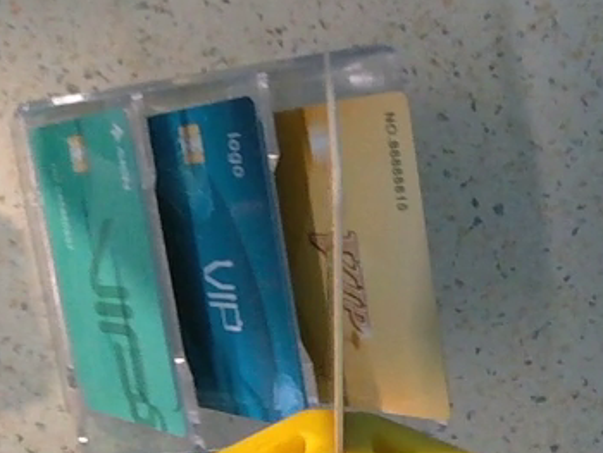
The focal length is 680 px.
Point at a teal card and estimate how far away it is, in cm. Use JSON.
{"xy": [112, 288], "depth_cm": 19.7}
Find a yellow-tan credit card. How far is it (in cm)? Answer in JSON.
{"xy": [395, 374], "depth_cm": 18.1}
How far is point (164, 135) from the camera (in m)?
0.194
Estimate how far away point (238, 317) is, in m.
0.189
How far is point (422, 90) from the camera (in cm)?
23.1
